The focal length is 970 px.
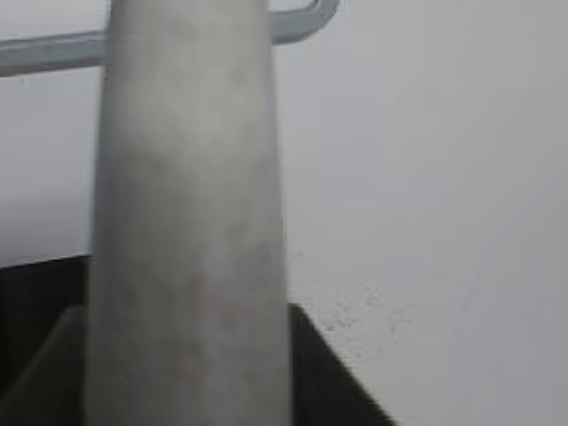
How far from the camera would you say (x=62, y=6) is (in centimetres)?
26.2

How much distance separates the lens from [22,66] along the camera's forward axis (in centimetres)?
26.3

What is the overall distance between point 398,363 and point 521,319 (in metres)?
0.043

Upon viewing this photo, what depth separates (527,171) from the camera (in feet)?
1.027

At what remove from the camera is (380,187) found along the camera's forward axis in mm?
301

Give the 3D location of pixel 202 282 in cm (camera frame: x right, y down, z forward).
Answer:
(-0.7, 0.6, 8.5)

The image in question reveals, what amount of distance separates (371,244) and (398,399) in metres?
0.052

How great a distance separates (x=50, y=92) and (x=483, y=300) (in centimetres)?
15.1

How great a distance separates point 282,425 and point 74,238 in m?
0.201

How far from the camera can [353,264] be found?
0.996ft

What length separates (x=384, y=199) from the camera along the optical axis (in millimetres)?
302

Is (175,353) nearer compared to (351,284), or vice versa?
(175,353)

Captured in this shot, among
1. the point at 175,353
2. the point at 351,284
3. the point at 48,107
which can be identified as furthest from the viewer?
the point at 351,284

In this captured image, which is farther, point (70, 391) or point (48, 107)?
point (48, 107)

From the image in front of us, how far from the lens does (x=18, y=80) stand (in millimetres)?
268

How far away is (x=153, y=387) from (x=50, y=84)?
0.659 ft

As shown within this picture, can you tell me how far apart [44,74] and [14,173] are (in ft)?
0.097

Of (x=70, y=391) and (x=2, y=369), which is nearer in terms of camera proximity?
(x=70, y=391)

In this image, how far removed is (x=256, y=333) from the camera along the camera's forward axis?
87mm

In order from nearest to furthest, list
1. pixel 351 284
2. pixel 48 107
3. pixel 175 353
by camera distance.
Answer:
pixel 175 353 → pixel 48 107 → pixel 351 284

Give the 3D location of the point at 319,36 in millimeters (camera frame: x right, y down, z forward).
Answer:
(10, -52, 287)

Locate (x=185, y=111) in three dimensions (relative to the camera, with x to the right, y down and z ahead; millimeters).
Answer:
(-9, -9, 87)

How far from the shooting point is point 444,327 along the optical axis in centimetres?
31.6
